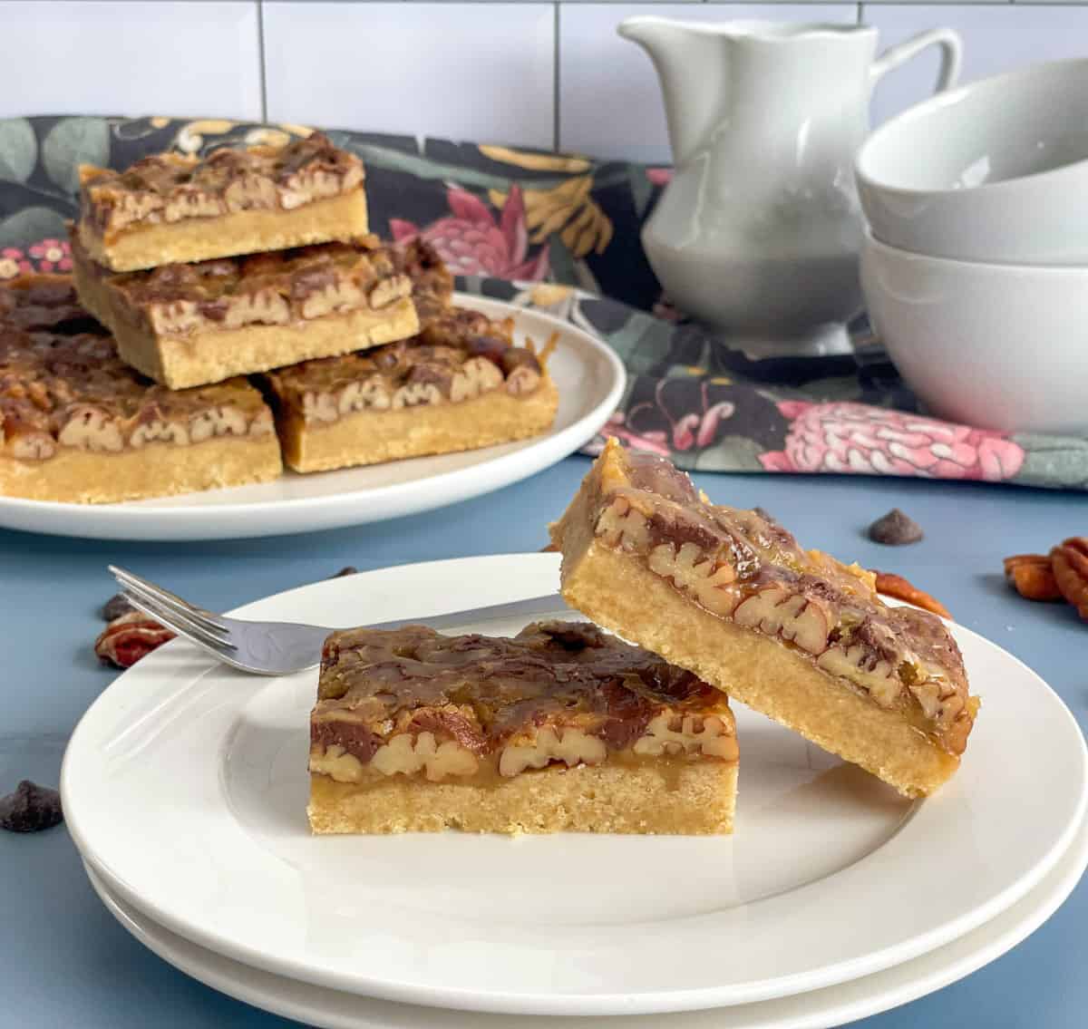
please estimate depth for the scattered pecan piece at pixel (x=130, y=640)
[a] 47.8cm
[b] 162.9cm
[c] 88.2cm
[d] 25.9cm
Answer:
a
What is the maximum extent of the pecan bar on white plate at pixel (x=513, y=736)?
[a] 3.8cm
[b] 13.6cm
[c] 7.2cm
Answer:
c
How long would the pecan bar leaning upright at pixel (x=767, y=619) be if I held it up to a ruler?
[a] 14.6cm
[b] 7.8cm
[c] 27.3cm
Answer:
b
Estimate how far the silver fork at pixel (x=289, y=636) lies from the scattered pecan piece at pixel (x=130, y=640) in the physical scene.
[a] 9.7cm
[b] 19.3cm
[c] 4.8cm
[d] 38.7cm
Answer:
c
